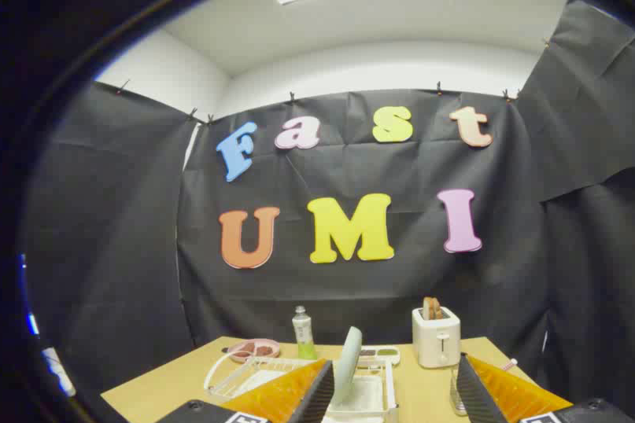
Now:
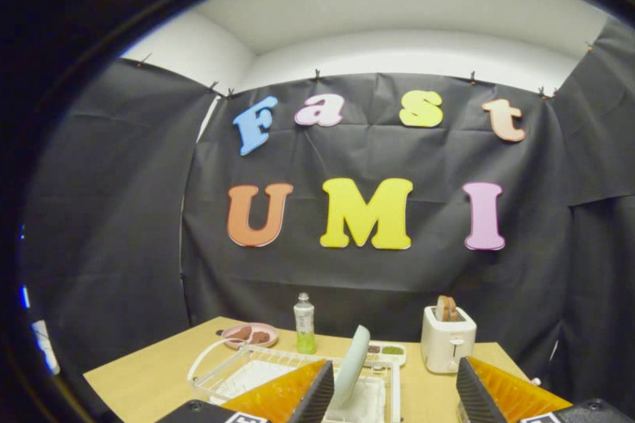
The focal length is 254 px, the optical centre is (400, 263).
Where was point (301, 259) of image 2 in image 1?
[294, 276]
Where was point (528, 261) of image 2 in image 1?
[506, 259]
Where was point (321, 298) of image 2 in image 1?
[317, 311]
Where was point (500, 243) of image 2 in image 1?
[477, 244]
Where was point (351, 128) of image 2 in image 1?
[328, 149]
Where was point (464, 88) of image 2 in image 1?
[431, 99]
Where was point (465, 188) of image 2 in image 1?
[439, 196]
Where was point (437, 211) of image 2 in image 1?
[415, 221]
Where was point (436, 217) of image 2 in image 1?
[415, 226]
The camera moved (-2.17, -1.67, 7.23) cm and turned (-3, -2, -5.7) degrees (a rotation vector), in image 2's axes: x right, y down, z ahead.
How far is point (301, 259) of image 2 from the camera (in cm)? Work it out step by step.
Match in image 1: (294, 276)
Lens distortion: too large to triangulate
Depth by eye ≈ 94.2 cm
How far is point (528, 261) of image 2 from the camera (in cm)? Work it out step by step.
Match in image 1: (506, 259)
Lens distortion: too large to triangulate
Depth by eye ≈ 96.5 cm
